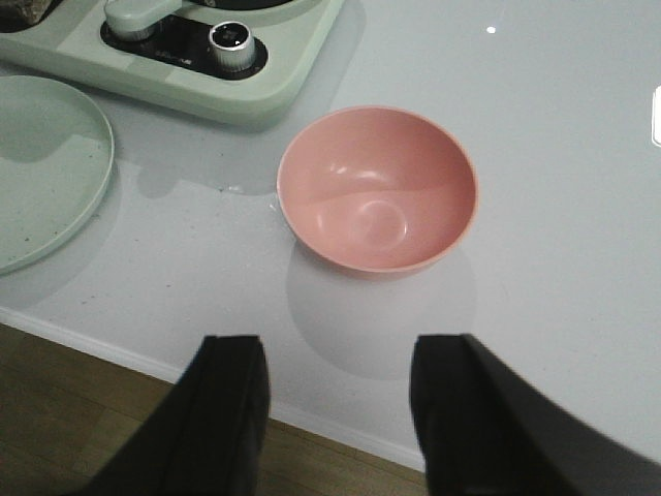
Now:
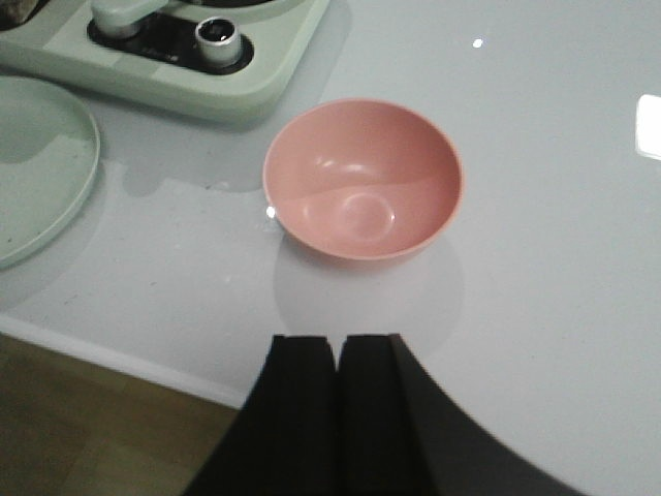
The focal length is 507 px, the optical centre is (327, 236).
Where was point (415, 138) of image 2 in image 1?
[429, 147]
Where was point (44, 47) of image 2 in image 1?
[58, 48]
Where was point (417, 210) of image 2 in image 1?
[430, 218]
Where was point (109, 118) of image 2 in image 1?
[123, 118]
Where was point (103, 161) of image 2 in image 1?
[118, 162]
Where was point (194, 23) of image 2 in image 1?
[208, 25]
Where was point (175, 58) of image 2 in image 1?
[188, 62]
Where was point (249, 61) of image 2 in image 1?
[262, 66]
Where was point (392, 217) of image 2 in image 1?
[406, 225]
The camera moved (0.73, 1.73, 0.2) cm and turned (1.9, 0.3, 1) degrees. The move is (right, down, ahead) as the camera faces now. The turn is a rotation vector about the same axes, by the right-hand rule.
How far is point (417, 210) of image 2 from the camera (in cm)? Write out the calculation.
Match in image 1: (430, 218)
Lens distortion: small
With the camera's turn undone = (430, 218) rotated by (-1.9, -0.3, -1) degrees = (427, 233)
Parallax in y = 233 - 210 = 23 px
Pixels from centre = 233 - 236 = -3 px
Depth = (focal length × move down - pixels from centre × move ahead) / parallax = (507 × 1.73 - (-3) × 0.2) / 23 = (877.11 - (-0.6)) / 23 = 877.71 / 23 = 38.2 cm
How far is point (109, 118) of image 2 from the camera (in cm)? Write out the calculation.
Match in image 1: (123, 118)
Lens distortion: small
With the camera's turn undone = (123, 118) rotated by (-1.9, -0.3, -1) degrees = (119, 139)
Parallax in y = 139 - 118 = 21 px
Pixels from centre = 139 - 236 = -97 px
Depth = (focal length × move down - pixels from centre × move ahead) / parallax = (507 × 1.73 - (-97) × 0.2) / 21 = (877.11 - (-19.4)) / 21 = 896.51 / 21 = 42.7 cm
